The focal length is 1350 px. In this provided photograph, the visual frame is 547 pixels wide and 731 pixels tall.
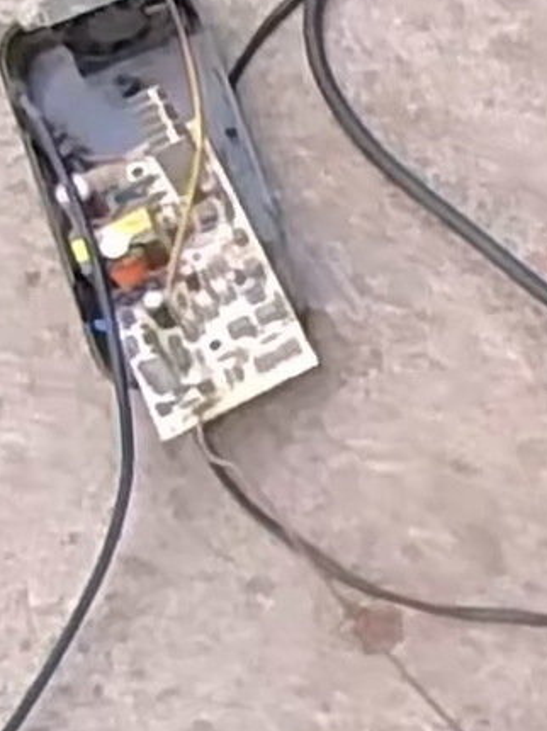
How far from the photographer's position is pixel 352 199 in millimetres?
592

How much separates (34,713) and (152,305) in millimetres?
173

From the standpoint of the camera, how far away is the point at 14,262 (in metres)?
0.60

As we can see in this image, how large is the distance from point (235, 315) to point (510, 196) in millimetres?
135

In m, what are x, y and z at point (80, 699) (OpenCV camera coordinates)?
(-0.077, 0.135, 0.567)

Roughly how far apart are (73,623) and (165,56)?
9.66 inches

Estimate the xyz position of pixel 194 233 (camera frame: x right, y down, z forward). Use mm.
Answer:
(-33, -55, 566)

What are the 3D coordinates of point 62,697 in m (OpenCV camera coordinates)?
(-0.085, 0.135, 0.567)

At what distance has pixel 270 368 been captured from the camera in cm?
53.5

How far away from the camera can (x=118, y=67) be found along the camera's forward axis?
1.963 ft

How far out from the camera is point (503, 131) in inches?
23.24

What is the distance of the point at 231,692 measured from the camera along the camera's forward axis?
56.0 centimetres

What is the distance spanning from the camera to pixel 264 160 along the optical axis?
0.60 m

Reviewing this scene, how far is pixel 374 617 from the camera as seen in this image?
1.836 ft

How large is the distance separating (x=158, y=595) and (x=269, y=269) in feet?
0.47

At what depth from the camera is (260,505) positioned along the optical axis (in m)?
0.57
